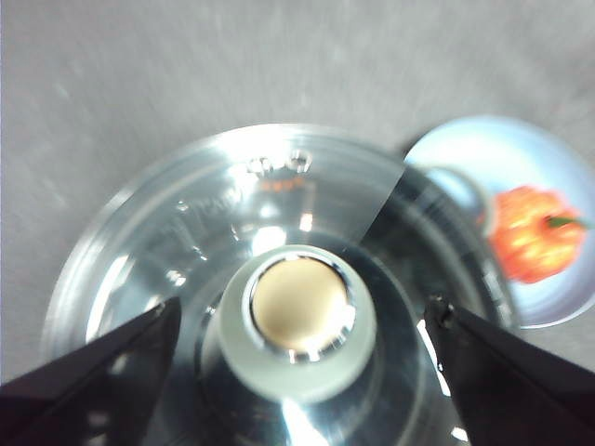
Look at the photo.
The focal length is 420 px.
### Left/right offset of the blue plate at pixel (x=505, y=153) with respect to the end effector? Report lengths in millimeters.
Right by 206 millimeters

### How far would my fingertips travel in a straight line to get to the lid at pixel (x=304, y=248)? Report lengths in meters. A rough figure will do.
Around 0.06 meters

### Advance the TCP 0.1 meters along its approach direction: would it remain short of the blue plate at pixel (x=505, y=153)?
Yes

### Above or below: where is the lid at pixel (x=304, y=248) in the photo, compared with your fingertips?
Above

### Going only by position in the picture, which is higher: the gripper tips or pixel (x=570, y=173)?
Pixel (x=570, y=173)

